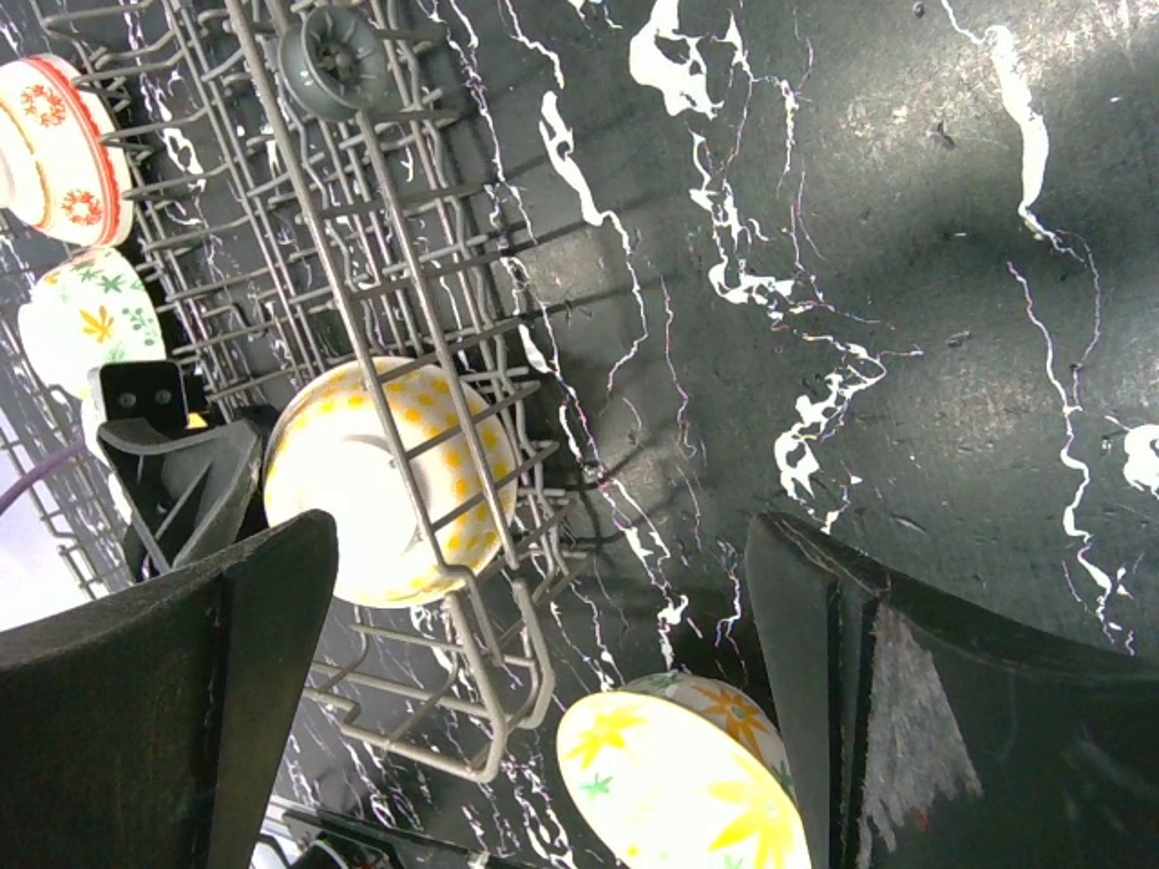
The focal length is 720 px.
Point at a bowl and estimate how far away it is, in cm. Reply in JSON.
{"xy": [66, 181], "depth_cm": 41.6}
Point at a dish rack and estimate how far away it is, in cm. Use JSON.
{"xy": [381, 263], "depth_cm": 35.5}
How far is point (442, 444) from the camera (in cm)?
28.3
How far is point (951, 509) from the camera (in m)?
0.244
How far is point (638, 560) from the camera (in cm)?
33.5
